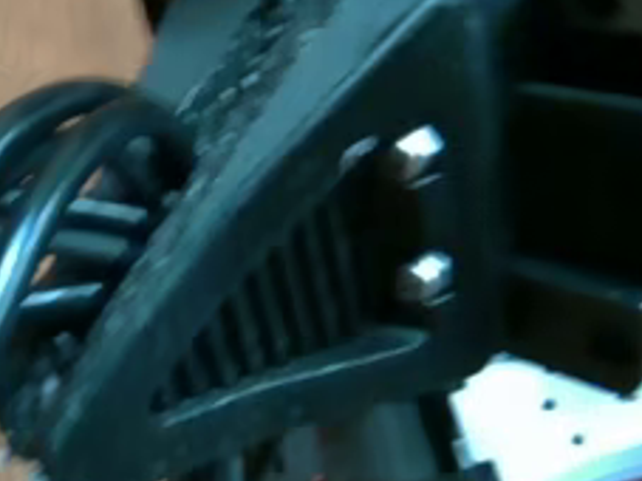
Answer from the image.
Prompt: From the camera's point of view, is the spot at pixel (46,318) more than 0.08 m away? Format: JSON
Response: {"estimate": true}

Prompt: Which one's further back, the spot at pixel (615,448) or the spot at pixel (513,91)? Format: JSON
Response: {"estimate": "spot at pixel (615,448)"}

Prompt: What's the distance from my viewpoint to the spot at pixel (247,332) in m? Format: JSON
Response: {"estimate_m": 0.124}

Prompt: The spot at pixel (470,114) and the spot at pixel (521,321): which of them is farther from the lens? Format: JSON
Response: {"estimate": "spot at pixel (521,321)"}

